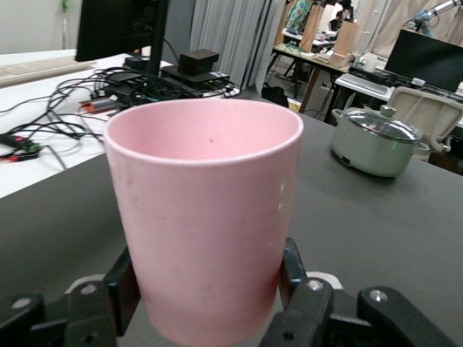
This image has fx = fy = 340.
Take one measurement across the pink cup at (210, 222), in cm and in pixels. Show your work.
Physical size ≈ 5.8 cm
Opposite edges: (122, 222), (288, 222)
Size in the image = 288 − 122 = 166 px
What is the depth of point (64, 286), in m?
0.459
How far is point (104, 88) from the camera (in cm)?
103.7
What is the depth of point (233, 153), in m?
0.153
